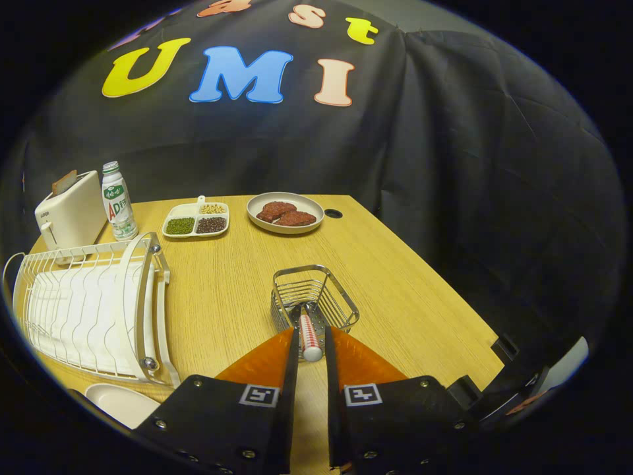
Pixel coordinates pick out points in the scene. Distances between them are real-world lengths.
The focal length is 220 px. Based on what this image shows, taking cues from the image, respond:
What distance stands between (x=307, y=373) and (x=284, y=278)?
0.190 metres

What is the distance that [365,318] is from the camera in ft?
0.993

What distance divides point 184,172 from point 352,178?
697mm

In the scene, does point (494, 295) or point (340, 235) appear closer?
point (340, 235)

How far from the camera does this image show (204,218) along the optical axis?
470mm

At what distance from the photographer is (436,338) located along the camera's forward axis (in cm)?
26.8

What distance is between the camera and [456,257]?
0.771m

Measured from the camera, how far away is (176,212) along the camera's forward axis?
0.472 meters

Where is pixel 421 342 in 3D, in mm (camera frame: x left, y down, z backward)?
(-159, 179, -263)

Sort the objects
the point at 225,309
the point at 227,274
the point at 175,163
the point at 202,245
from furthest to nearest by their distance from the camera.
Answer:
the point at 175,163 > the point at 202,245 > the point at 227,274 > the point at 225,309

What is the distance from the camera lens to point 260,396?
57mm

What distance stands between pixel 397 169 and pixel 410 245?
418 millimetres

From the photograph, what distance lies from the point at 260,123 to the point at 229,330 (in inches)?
29.23

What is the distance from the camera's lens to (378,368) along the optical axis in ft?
0.277

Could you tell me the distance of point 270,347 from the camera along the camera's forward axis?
0.107 metres

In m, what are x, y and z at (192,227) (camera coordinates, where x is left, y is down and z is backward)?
(0.276, -0.027, -0.428)

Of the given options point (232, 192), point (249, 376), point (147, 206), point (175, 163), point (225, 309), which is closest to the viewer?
point (249, 376)

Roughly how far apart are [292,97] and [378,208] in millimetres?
708

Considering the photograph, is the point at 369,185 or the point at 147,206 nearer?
the point at 147,206

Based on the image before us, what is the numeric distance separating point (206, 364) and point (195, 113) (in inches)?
30.82

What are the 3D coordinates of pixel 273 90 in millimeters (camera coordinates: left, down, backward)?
(155, -615, -598)

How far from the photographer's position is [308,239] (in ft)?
1.644

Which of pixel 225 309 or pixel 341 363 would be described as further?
pixel 225 309
